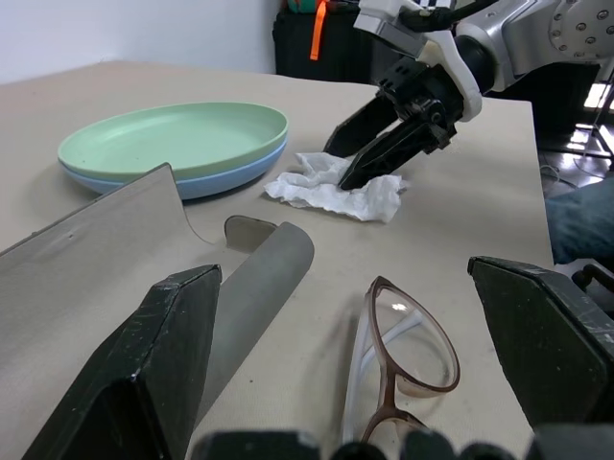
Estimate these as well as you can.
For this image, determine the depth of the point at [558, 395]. It's about 6.8 cm away.
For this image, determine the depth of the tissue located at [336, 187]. It's about 28.0 cm away.
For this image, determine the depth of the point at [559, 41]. It's about 24.3 cm away.
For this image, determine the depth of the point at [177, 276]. It's about 8.9 cm away.
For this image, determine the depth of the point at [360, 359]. It's about 16.0 cm away.
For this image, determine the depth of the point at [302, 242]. It's about 20.3 cm away.
